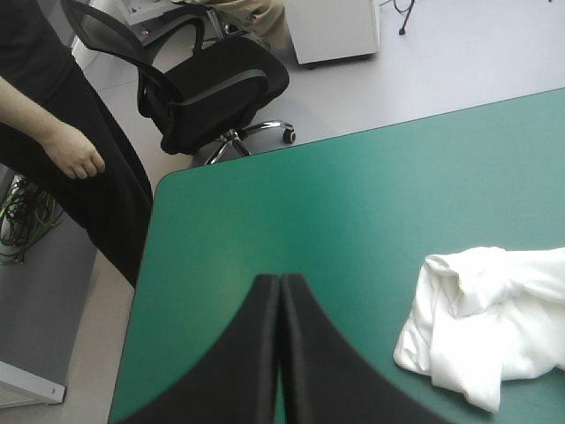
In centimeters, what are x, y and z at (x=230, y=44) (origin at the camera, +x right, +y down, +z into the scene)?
(-17.6, -53.4, 160.6)

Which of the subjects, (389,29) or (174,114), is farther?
(389,29)

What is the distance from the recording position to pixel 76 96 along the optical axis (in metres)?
1.04

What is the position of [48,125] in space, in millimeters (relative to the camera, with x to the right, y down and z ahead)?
(-458, -128, 877)

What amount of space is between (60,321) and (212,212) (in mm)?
1437

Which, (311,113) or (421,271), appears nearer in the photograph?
(421,271)

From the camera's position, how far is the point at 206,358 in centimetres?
7.7

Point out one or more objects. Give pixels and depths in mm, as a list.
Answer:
- T-shirt (486, 327): 465 mm

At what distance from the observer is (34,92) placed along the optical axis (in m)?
0.93

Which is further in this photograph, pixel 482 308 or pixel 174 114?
pixel 174 114

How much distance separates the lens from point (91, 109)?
1.09 meters

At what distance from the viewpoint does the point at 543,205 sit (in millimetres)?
543

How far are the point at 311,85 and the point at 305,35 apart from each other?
223 millimetres

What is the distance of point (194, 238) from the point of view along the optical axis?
67.2cm

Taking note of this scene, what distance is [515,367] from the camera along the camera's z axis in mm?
438

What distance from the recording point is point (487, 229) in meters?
0.54

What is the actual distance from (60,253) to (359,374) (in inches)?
87.49

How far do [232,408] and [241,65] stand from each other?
1535mm
